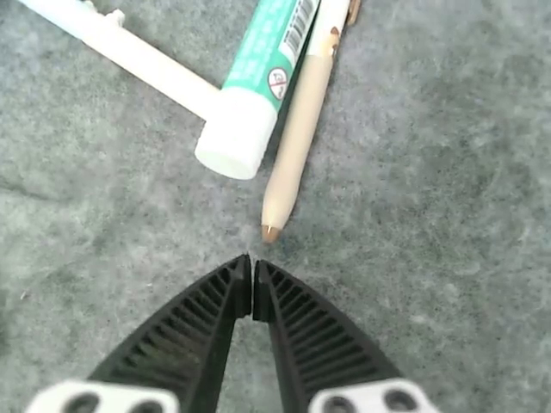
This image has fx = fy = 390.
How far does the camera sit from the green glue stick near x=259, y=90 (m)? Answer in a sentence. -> From the lens, the green glue stick near x=259, y=90 is about 0.120 m away.
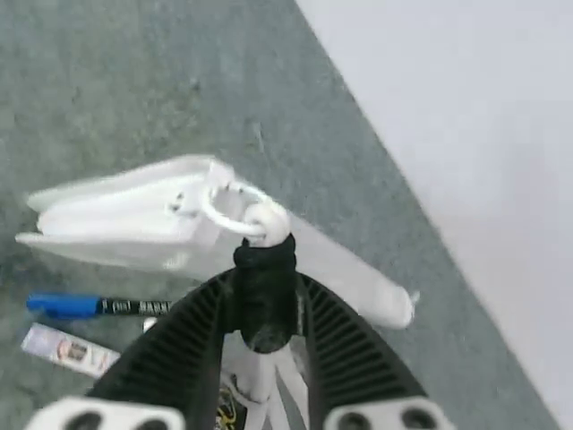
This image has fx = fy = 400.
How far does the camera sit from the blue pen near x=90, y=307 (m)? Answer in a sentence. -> From the lens, the blue pen near x=90, y=307 is about 0.279 m away.
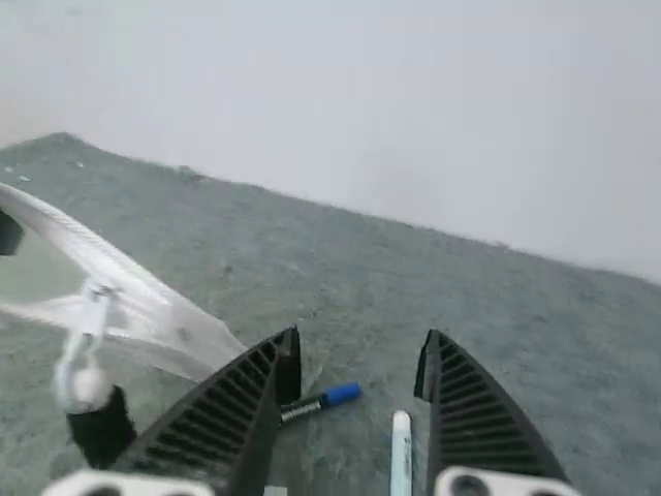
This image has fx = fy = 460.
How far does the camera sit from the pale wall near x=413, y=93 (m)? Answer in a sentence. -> From the lens, the pale wall near x=413, y=93 is about 0.481 m away.
